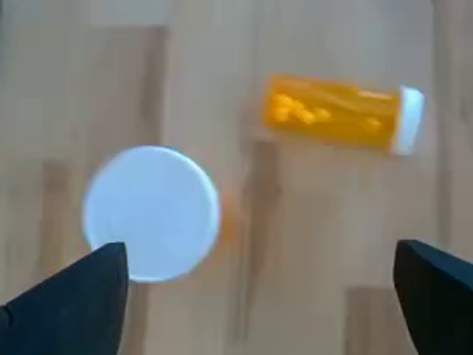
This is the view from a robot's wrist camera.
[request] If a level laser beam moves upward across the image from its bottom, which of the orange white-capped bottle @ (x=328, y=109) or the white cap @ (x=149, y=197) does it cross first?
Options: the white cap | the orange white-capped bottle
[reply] the white cap
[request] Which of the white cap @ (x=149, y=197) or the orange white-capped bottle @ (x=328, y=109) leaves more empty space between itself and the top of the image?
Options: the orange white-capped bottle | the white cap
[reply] the white cap
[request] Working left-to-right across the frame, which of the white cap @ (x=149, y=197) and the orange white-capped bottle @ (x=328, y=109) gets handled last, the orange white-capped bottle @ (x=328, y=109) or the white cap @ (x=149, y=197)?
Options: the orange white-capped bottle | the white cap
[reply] the orange white-capped bottle
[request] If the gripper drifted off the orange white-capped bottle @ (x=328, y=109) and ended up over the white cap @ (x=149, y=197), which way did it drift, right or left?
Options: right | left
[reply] left
